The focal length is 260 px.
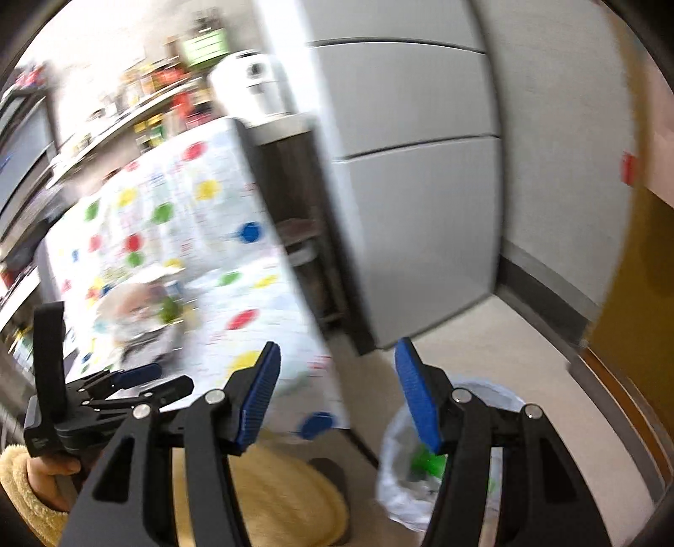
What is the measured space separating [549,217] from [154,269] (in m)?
1.068

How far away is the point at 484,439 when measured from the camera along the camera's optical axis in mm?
53

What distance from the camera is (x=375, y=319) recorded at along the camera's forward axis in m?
0.744

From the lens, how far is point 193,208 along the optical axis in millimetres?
485

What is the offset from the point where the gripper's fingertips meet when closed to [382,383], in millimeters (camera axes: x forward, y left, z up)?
(611, -141, -264)

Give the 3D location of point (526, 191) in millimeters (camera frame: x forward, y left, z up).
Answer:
(629, -613, 299)

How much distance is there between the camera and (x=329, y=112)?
0.436m

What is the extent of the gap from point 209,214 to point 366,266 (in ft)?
1.283

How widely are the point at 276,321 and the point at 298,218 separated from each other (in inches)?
31.21

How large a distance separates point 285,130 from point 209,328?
18.94 inches

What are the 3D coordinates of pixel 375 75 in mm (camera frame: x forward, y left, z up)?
(408, -84, 437)

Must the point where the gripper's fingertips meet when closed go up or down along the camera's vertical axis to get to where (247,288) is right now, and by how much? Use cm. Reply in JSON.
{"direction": "up", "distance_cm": 2.8}

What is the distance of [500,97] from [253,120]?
77.7 centimetres

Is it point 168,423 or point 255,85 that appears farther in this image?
point 255,85

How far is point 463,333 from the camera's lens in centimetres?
80.5

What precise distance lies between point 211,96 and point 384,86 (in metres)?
0.554

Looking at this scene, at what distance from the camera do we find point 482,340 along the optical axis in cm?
75.4

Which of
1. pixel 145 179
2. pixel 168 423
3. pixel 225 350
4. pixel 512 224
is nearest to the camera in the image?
pixel 168 423

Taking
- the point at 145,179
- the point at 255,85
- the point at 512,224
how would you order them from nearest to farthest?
the point at 145,179, the point at 255,85, the point at 512,224

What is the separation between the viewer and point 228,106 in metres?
0.626

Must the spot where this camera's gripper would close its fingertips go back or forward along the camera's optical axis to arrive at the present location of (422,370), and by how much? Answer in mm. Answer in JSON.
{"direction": "back", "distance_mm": 34}

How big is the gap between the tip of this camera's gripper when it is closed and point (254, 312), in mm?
283

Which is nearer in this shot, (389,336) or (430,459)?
(430,459)

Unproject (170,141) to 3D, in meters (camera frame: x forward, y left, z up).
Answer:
(0.446, 0.386, 0.334)

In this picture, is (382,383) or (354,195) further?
(382,383)

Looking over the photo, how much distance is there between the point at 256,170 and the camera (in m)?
0.493

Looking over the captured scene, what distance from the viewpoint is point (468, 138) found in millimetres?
544
